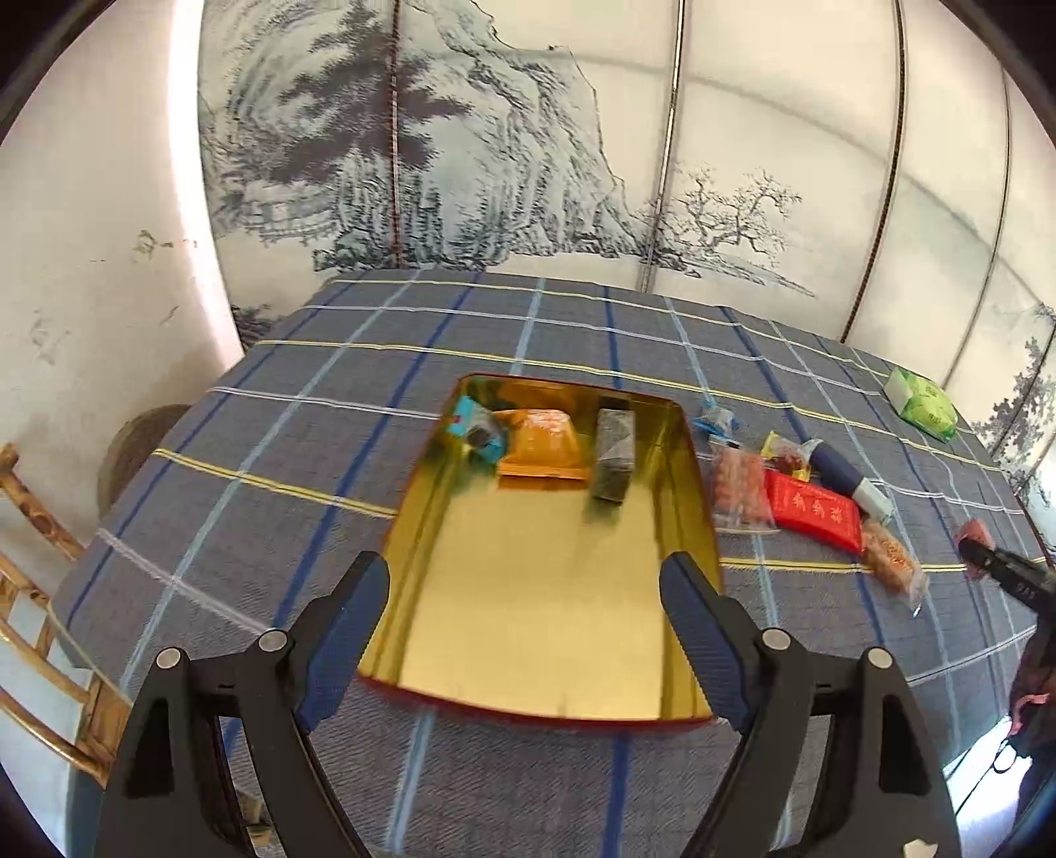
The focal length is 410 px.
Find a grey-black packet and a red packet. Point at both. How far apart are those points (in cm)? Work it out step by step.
Grey-black packet: pixel (615, 455), depth ~ 27.6 cm
Red packet: pixel (815, 511), depth ~ 27.4 cm
Difference across the image ~ 18.6 cm
Depth difference = 27.6 - 27.4 = 0.2 cm
Distance = sqrt(difference across the image**2 + depth difference**2) = sqrt(18.6**2 + 0.2**2) = 18.6 cm
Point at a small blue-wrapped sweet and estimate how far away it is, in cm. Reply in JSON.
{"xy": [476, 429], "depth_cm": 29.4}
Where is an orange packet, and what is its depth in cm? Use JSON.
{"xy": [546, 444], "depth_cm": 29.5}
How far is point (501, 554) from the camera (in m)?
0.258
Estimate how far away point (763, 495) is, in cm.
27.2
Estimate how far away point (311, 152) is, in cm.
55.0
